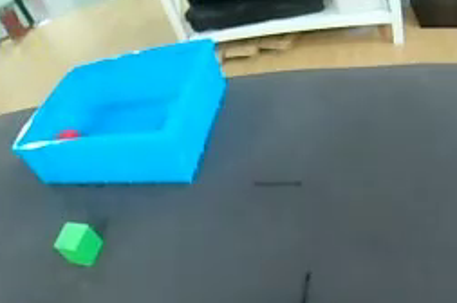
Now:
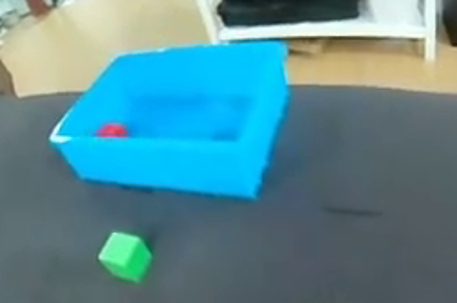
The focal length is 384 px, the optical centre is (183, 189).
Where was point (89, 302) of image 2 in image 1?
[52, 289]
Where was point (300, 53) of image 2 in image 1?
[270, 50]
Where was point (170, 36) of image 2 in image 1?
[144, 47]
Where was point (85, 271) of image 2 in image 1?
[48, 262]
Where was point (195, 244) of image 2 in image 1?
[142, 228]
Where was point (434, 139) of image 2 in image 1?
[367, 109]
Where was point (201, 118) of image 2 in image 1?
[149, 116]
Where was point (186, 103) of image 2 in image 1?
[137, 105]
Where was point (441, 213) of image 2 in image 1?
[373, 177]
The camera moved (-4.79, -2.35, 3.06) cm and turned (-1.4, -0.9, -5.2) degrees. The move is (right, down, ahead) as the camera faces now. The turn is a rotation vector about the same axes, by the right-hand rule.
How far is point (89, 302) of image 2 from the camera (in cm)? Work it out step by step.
Match in image 1: (52, 289)
Lens distortion: too large to triangulate
Depth by eye ≈ 33.3 cm
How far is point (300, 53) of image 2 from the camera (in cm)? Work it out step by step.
Match in image 1: (270, 50)
Lens distortion: too large to triangulate
Depth by eye ≈ 178.0 cm
